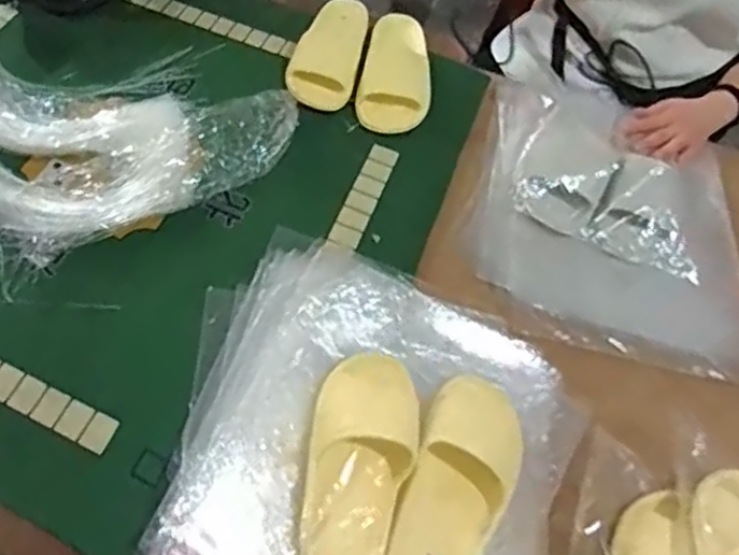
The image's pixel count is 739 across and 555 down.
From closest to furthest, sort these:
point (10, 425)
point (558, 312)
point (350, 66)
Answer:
point (10, 425)
point (558, 312)
point (350, 66)

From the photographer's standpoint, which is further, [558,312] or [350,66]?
[350,66]

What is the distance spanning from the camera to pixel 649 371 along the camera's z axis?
2.810 feet

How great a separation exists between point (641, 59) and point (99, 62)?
2.764 feet

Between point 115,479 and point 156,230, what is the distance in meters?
0.302

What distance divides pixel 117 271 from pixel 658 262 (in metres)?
0.667

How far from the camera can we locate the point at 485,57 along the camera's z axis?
4.442 ft

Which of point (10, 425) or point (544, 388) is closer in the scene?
point (10, 425)

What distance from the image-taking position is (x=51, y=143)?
2.739 feet

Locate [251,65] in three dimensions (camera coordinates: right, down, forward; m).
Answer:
(-0.180, -0.322, 1.003)

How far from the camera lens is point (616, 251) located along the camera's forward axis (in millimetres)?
942

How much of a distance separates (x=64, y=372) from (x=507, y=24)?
0.998 meters

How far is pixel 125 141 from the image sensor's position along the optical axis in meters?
0.849

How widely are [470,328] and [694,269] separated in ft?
0.989

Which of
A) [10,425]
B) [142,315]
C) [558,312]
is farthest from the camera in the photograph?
[558,312]

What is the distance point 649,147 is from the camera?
3.391ft

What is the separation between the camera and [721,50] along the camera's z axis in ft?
3.854

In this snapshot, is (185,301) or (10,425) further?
(185,301)

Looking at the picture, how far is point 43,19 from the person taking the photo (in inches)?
37.39

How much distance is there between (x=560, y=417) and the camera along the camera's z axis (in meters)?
0.813

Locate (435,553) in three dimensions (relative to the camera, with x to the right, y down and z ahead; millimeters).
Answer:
(52, 249, 684)

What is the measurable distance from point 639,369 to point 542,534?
0.229 metres

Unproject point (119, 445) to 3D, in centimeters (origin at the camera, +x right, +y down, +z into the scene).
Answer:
(-26.0, 17.3, 69.7)
